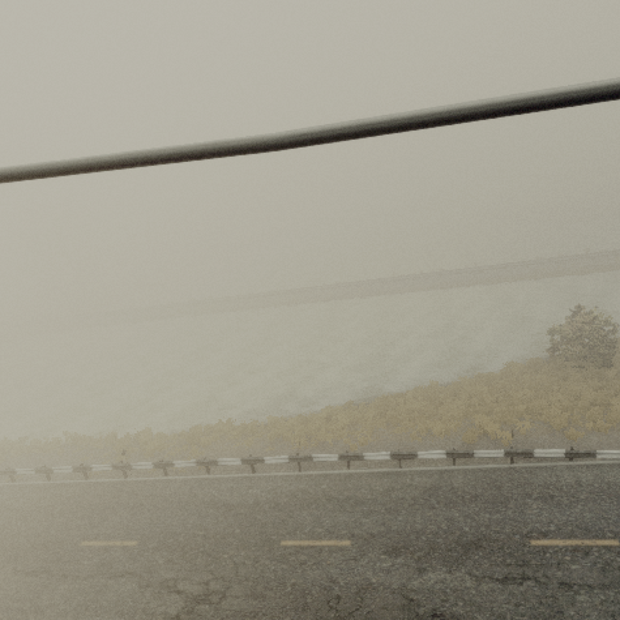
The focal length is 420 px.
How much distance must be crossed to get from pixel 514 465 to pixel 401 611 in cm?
713

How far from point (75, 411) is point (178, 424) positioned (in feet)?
31.7

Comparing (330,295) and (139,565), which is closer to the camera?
(139,565)

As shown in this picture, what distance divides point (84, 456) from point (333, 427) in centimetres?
1288

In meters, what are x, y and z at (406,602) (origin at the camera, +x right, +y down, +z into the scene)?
(2.50, 7.56, 10.66)

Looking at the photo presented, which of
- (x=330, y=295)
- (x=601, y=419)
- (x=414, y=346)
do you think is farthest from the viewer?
(x=330, y=295)

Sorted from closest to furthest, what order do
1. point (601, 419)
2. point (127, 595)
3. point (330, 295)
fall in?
point (127, 595)
point (601, 419)
point (330, 295)

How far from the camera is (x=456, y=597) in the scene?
10.5m

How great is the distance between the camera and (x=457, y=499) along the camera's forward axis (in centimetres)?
1376

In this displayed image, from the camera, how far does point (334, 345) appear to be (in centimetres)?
3240

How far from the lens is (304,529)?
44.7 feet

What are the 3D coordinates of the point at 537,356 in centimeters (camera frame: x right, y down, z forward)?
(1319, 273, 2397)

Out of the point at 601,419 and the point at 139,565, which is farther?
the point at 601,419

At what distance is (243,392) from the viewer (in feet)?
88.3

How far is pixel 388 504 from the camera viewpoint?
46.2 ft

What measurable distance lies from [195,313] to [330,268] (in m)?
25.8

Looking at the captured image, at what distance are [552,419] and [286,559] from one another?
38.6ft

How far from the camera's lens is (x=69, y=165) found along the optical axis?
216 cm

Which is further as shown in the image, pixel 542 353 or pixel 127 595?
pixel 542 353
